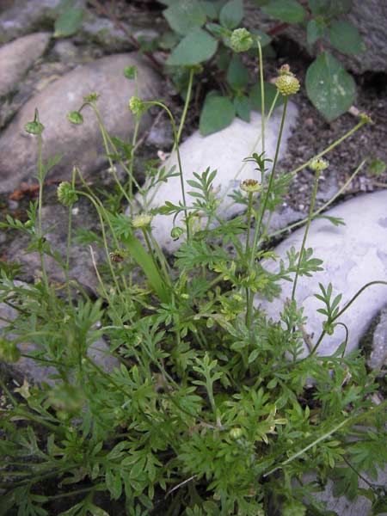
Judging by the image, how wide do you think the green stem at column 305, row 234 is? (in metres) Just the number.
0.001
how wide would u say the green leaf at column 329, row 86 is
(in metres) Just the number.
0.018
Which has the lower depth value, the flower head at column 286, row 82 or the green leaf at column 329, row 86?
flower head
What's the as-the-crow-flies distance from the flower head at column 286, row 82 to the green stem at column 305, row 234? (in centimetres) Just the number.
4.3
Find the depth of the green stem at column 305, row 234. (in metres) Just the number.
0.224
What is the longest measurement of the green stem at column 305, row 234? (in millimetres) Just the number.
36
